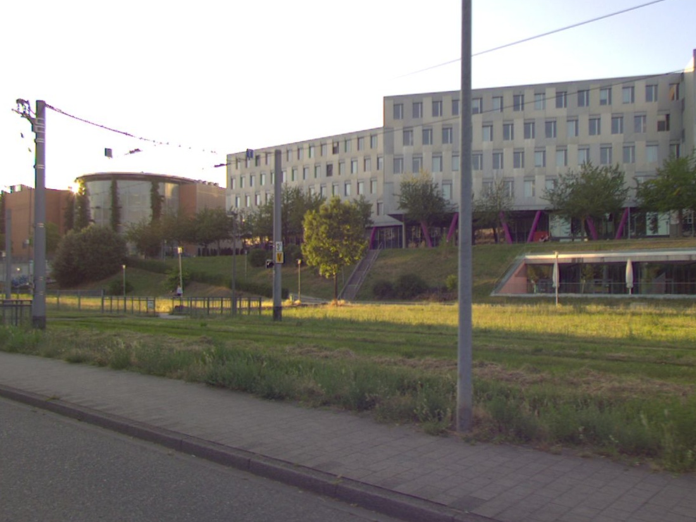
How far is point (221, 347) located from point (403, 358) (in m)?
5.28

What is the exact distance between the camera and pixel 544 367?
918 centimetres

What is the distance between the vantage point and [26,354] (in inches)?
509

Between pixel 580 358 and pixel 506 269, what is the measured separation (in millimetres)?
56254

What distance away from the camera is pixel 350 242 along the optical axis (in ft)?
172

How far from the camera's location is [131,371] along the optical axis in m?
10.1

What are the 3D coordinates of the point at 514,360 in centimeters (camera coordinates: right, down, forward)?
(257, 150, 966)

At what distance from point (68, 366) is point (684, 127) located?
8089cm

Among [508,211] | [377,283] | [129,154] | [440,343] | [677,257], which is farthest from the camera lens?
[508,211]

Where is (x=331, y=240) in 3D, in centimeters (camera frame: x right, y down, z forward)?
(-130, -167, 5193)

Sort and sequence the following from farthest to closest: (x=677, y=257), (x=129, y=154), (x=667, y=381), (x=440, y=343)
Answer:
(x=677, y=257), (x=129, y=154), (x=440, y=343), (x=667, y=381)

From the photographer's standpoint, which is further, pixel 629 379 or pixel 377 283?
pixel 377 283

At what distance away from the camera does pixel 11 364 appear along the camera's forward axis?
1118cm

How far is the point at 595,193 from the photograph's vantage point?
224ft

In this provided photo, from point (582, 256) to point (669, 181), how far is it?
12730 millimetres

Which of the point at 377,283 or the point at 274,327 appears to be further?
the point at 377,283

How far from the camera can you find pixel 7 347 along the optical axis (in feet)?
44.4

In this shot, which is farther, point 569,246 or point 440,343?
point 569,246

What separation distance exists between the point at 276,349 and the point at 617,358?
6043mm

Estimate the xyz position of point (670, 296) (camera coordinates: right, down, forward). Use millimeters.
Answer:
(26198, 2812, 50597)

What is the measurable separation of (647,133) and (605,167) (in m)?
8.78

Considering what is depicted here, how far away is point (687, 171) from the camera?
206 feet

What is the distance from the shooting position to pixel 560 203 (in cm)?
7004
